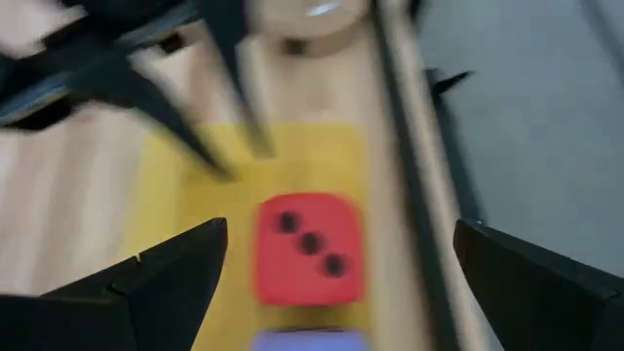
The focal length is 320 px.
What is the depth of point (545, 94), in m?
1.37
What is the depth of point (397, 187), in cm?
31.9
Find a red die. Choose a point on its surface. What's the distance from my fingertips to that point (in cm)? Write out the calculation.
Where the fingertips would meet: pixel (344, 230), depth ≈ 10.9 cm
Red die: pixel (308, 248), depth ≈ 21.6 cm
Ahead = object depth − fingertip depth = 21.6 − 10.9 = 10.7 cm
Right of the fingertips ≈ -1.4 cm
Down from the fingertips ≈ 3.0 cm
Straight-line distance = √(ahead² + right² + down²) = √(10.7² + (-1.4)² + 3.0²) = 11.2 cm
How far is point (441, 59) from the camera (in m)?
1.41
